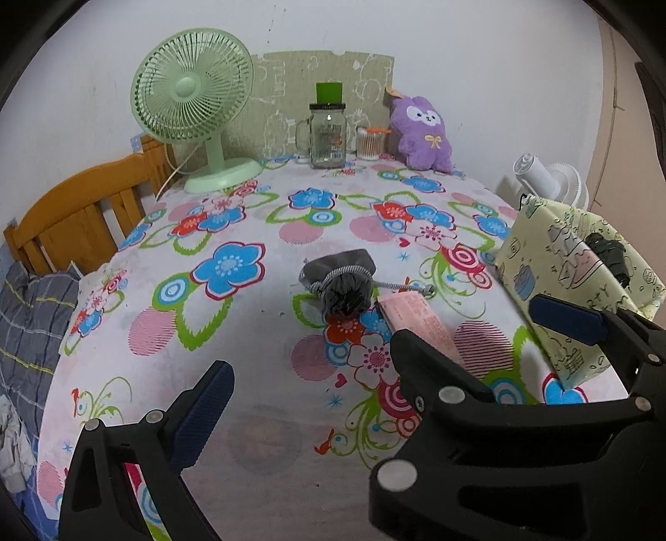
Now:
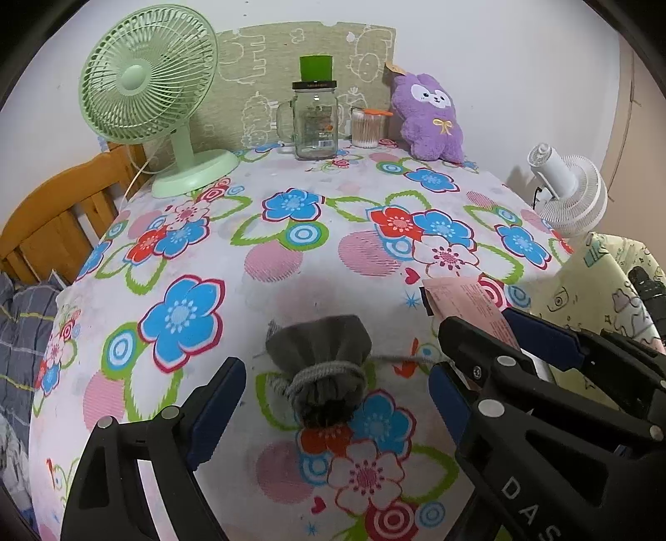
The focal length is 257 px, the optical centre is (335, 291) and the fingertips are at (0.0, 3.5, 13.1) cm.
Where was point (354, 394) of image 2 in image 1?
[365, 285]
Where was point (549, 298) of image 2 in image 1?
[507, 249]
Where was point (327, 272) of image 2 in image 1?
[342, 239]
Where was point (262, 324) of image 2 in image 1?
[295, 268]
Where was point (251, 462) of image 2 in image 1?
[288, 351]
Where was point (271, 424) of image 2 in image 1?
[304, 324]
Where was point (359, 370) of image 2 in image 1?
[368, 272]
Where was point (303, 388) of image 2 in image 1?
[332, 281]
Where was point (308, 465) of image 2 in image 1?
[332, 351]
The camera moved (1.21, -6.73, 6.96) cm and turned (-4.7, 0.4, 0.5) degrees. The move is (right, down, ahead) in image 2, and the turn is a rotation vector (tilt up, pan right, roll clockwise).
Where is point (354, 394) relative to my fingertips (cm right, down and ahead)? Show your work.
Match in image 1: (365, 285)
Lens distortion: small
With the camera's turn undone = (365, 285) rotated by (4.7, -0.4, -0.5) degrees = (363, 264)
Parallax in y = 264 − 394 = -130 px
Pixels from centre = 264 − 291 = -27 px
Depth = (focal length × move down − pixels from centre × move ahead) ÷ parallax = (257 × (-6.73) − (-27) × 6.96) ÷ (-130) = (-1729.61 − (-187.92)) ÷ (-130) = -1541.69 ÷ (-130) = 11.9 cm
Right of the camera ≈ 0.9 cm
Down from the camera ≈ 5.1 cm
Offset = (right, down, depth) − fingertips = (0.9, 5.1, 11.9) − (0.0, 3.5, 13.1) = (0.9, 1.6, -1.2) cm
Between the fingers? maybe
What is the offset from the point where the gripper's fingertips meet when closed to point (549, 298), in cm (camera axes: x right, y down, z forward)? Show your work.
Match in image 1: (507, 249)
Lens distortion: too large to triangulate
Depth ≈ 14.3 cm
Right of the camera ≈ 16.1 cm
Down from the camera ≈ 0.6 cm
Offset = (right, down, depth) − fingertips = (16.1, 0.6, 14.3) − (0.0, 3.5, 13.1) = (16.1, -2.9, 1.2) cm
Between the fingers? no
